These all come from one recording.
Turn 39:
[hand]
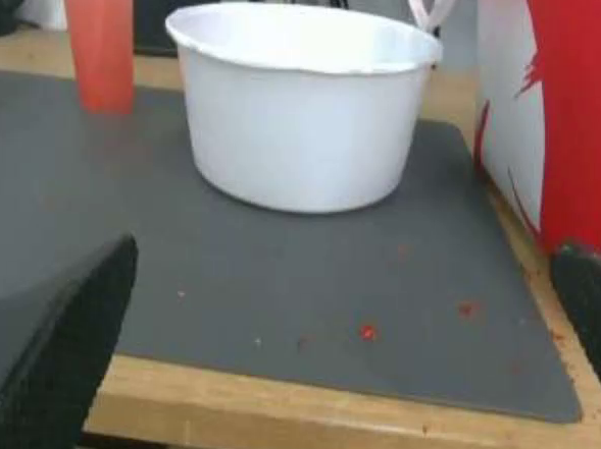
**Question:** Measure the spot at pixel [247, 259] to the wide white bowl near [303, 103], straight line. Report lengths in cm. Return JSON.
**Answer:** {"value_cm": 8.7}

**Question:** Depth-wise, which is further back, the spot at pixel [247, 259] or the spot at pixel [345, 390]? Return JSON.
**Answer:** {"value": "spot at pixel [247, 259]"}

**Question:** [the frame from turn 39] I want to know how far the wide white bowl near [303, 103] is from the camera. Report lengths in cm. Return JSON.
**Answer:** {"value_cm": 33.5}

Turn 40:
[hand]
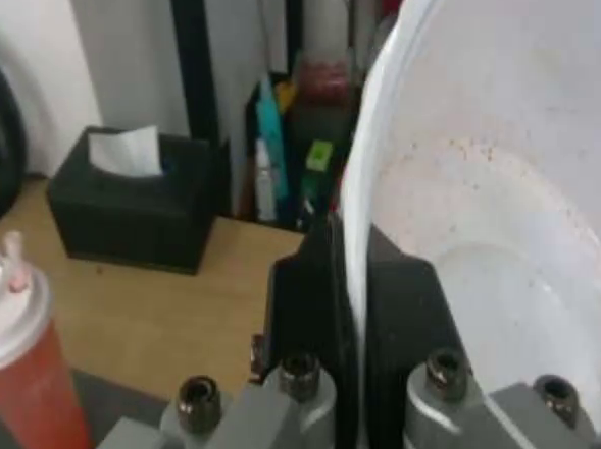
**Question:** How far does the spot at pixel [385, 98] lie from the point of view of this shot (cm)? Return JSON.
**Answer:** {"value_cm": 11.9}

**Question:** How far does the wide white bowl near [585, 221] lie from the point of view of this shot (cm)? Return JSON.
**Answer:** {"value_cm": 20.6}

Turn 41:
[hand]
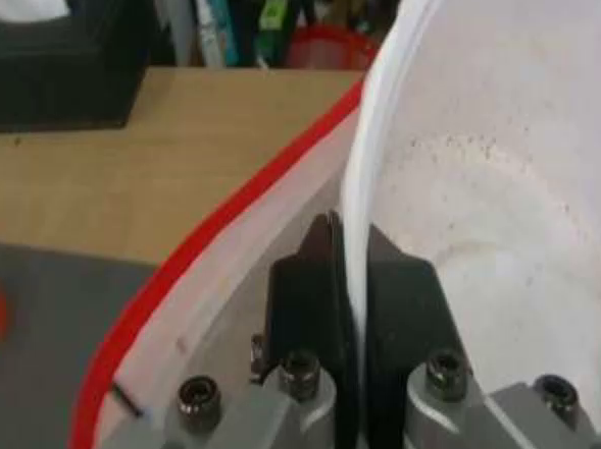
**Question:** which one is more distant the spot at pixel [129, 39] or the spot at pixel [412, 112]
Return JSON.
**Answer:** {"value": "spot at pixel [129, 39]"}

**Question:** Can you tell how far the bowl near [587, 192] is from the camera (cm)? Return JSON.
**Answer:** {"value_cm": 20.1}

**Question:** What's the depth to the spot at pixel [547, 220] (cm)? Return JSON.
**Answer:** {"value_cm": 20.2}

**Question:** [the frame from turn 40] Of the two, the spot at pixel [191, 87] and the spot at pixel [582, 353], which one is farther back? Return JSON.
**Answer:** {"value": "spot at pixel [191, 87]"}

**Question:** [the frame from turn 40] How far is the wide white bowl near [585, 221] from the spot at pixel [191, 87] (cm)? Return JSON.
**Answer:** {"value_cm": 69.9}

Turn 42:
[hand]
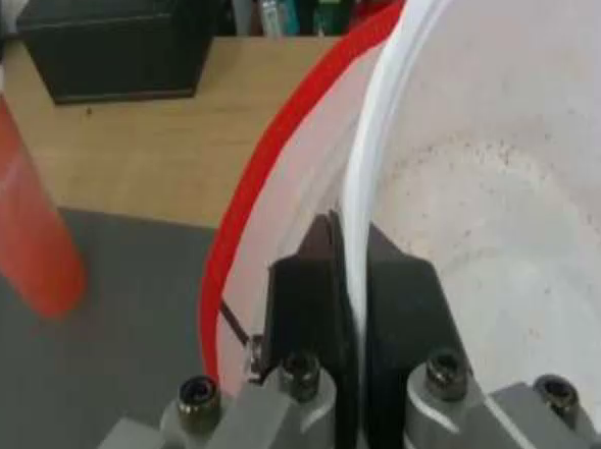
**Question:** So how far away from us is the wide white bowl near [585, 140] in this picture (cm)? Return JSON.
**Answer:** {"value_cm": 19.0}

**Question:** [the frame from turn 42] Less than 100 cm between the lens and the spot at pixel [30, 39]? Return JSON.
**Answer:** {"value": true}

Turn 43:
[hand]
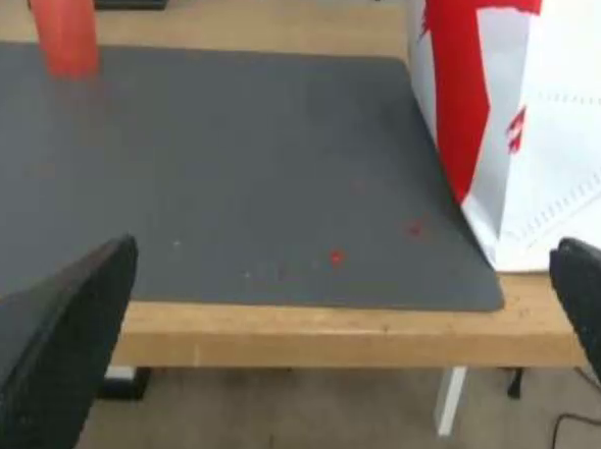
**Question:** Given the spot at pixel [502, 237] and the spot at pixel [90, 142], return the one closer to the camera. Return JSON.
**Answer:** {"value": "spot at pixel [502, 237]"}

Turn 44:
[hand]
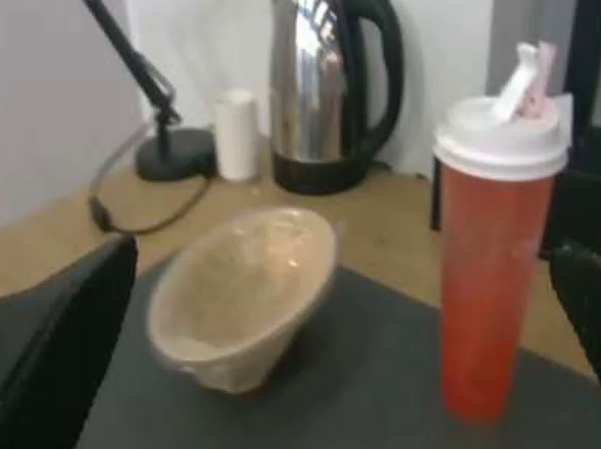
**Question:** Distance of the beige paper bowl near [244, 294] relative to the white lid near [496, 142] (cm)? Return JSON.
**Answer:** {"value_cm": 28.7}

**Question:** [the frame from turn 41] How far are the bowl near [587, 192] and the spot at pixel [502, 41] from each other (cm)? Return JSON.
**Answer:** {"value_cm": 6.5}

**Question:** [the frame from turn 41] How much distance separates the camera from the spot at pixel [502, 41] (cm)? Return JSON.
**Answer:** {"value_cm": 17.5}

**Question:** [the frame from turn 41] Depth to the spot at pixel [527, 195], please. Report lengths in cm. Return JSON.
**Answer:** {"value_cm": 20.1}

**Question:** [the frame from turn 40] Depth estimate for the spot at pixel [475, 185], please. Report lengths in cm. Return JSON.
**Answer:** {"value_cm": 20.0}

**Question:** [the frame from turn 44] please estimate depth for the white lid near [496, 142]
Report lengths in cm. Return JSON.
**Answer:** {"value_cm": 31.9}

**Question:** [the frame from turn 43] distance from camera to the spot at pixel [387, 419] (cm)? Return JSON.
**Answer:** {"value_cm": 129.0}

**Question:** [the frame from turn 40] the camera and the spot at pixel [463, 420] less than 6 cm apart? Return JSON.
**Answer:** {"value": false}

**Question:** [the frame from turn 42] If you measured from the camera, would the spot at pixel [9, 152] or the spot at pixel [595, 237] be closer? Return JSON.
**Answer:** {"value": "spot at pixel [595, 237]"}

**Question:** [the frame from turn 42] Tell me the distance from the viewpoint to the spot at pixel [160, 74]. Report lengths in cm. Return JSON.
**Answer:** {"value_cm": 60.8}

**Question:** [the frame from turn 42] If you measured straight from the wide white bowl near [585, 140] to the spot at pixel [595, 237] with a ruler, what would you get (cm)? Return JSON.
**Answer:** {"value_cm": 3.1}

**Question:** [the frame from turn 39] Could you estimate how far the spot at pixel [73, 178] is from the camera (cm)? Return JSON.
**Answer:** {"value_cm": 40.2}

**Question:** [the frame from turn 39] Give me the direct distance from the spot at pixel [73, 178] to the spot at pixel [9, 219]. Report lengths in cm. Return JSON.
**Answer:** {"value_cm": 6.6}

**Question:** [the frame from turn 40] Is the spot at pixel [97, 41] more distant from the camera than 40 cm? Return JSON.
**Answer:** {"value": true}

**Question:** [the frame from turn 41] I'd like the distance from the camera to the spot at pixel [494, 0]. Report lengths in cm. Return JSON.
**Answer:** {"value_cm": 16.3}

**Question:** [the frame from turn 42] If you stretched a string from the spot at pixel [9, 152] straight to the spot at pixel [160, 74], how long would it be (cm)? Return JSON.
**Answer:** {"value_cm": 24.9}

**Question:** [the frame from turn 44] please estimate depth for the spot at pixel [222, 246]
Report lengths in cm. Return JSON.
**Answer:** {"value_cm": 51.7}

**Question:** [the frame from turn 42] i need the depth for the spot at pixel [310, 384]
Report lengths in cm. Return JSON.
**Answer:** {"value_cm": 8.6}

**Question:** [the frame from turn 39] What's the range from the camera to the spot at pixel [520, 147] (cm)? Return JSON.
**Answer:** {"value_cm": 34.3}

